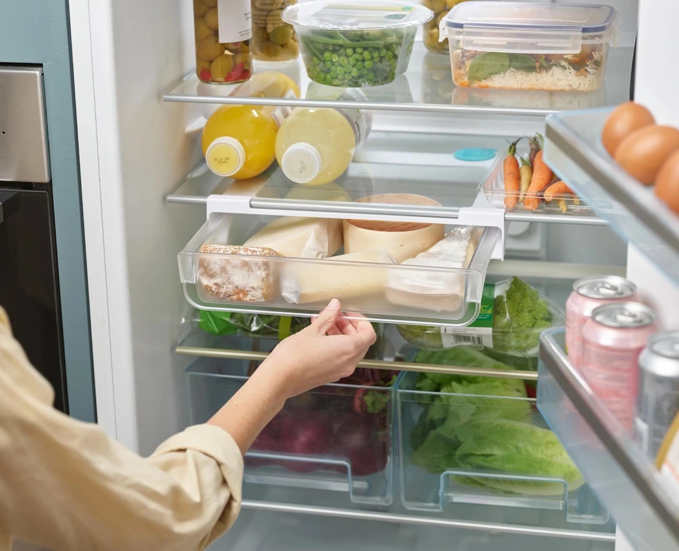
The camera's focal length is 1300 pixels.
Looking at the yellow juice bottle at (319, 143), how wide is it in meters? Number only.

0.10

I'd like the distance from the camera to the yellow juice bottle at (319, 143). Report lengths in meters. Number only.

1.55

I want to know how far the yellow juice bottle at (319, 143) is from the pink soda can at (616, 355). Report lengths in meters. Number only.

0.61

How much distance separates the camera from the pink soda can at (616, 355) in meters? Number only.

1.04

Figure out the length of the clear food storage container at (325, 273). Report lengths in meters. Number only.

0.35

